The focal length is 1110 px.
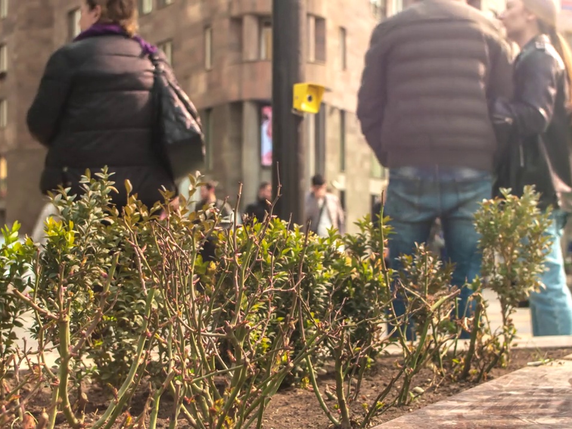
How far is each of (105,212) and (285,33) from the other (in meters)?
2.57

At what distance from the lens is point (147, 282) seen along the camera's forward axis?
11.4 feet

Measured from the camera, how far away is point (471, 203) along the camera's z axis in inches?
266

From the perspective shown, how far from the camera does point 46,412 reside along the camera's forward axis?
2.38 m

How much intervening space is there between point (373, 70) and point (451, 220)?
104cm

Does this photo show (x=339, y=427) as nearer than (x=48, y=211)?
Yes

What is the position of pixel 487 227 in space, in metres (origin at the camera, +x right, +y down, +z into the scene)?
(0.92, 0.06, 5.03)

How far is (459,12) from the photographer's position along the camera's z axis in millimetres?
6658

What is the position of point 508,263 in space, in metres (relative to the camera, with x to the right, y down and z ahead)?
(1.00, 0.22, 4.97)

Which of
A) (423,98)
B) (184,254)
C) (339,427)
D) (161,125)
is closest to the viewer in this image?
(184,254)

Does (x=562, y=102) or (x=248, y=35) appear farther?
(x=248, y=35)

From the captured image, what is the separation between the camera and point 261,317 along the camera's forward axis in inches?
151

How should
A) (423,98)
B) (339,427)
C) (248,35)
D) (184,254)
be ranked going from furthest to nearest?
1. (248,35)
2. (423,98)
3. (339,427)
4. (184,254)

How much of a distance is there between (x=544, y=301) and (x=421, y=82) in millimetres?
1665

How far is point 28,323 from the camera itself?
370cm

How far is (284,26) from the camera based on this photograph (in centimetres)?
619

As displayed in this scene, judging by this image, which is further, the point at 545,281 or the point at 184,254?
the point at 545,281

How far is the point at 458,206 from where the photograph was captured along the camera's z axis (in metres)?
6.75

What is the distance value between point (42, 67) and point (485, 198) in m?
25.2

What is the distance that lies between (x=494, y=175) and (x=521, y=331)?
432cm

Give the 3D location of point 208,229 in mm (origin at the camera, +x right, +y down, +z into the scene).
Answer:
(-214, 42, 3059)

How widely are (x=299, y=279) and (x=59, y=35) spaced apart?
2267cm

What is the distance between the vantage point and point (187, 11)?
33.4 meters
